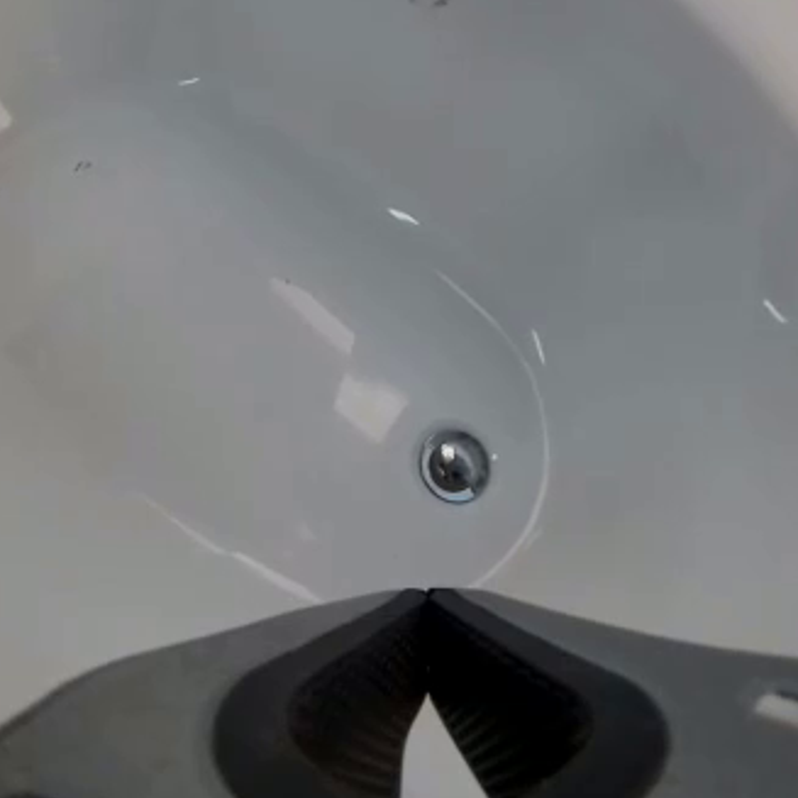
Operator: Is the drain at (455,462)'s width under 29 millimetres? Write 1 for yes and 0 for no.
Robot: 0
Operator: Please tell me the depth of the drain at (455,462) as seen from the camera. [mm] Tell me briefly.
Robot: 346 millimetres or so.
